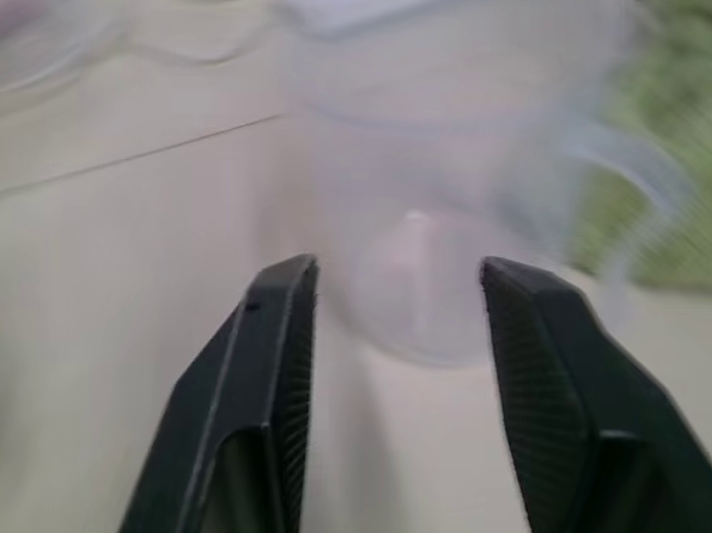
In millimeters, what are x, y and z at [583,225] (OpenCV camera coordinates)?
(87, -16, 213)

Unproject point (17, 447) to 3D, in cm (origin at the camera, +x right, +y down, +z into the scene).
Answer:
(-12.6, 6.8, 20.4)

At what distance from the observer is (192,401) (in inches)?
2.47

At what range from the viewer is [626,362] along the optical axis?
6.6 cm

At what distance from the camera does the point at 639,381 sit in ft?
0.209

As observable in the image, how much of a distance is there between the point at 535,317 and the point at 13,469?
0.206 metres

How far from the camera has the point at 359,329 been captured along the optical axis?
0.718 feet

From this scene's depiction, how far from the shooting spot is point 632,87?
0.841 ft

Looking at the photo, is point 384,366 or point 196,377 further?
point 384,366

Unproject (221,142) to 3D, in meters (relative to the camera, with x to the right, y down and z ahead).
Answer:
(-0.077, -0.071, 0.315)

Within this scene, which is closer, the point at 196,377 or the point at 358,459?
the point at 196,377

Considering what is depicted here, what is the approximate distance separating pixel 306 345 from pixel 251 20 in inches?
14.70

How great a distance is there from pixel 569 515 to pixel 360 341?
0.152 meters

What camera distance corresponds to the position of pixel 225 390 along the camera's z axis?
64 mm

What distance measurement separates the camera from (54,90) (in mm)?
365

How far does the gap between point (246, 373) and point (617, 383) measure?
0.042 metres

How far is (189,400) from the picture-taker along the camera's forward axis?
63 millimetres

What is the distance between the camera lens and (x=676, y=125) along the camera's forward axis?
0.732 ft

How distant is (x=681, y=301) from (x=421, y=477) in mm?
121

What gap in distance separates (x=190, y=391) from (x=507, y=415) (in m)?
0.048
